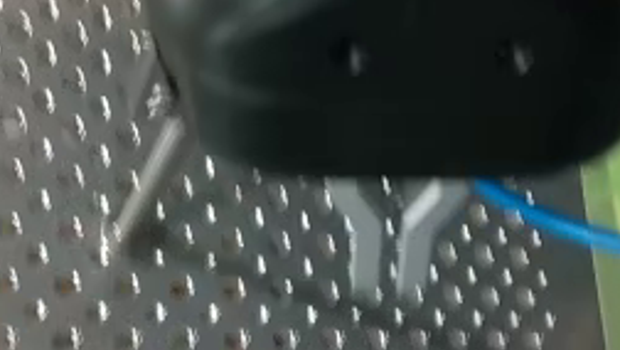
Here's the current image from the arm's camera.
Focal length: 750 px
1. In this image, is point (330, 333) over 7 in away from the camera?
Yes.
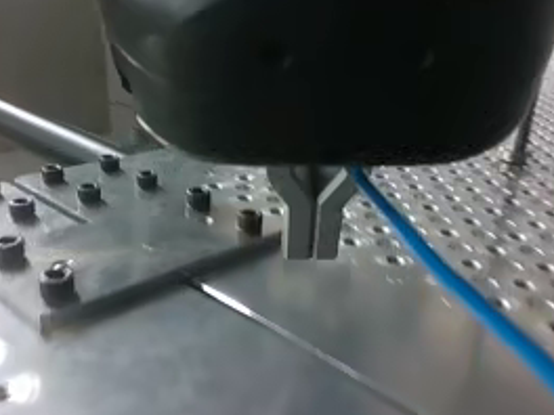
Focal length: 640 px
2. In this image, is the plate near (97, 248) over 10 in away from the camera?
No.
